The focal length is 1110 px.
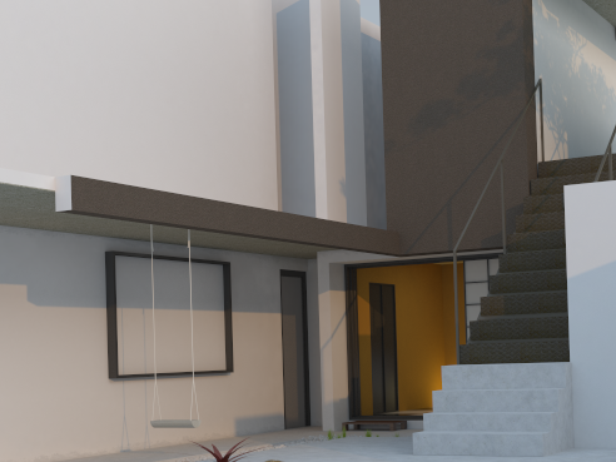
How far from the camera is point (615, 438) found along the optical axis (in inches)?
351

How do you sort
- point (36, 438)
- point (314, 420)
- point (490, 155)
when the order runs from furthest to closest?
point (314, 420)
point (490, 155)
point (36, 438)

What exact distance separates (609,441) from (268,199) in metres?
6.21

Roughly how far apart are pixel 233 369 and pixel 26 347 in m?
3.02

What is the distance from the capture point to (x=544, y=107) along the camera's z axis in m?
12.4

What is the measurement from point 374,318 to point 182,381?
3136 mm

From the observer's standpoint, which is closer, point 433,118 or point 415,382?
point 433,118

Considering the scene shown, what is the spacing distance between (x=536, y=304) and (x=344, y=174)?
440 centimetres

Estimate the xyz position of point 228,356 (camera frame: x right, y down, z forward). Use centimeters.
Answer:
(-92, 145, 1287)

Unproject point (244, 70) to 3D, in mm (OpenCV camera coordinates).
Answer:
(-749, -1927, 13776)

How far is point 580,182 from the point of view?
37.8 ft

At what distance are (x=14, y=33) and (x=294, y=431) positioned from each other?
5652 mm

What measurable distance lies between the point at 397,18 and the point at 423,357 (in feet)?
16.2

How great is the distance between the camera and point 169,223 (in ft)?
30.4

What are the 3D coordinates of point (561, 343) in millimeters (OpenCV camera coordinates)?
(2206, 974, 9447)

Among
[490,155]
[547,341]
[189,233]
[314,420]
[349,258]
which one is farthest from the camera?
[314,420]

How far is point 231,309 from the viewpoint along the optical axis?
12.9m

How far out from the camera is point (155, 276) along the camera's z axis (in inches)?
473

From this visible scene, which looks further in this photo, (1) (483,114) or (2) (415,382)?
(2) (415,382)

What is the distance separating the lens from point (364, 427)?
13.4 meters

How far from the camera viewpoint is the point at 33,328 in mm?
10518

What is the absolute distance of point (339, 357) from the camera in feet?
44.3

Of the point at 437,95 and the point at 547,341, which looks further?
the point at 437,95
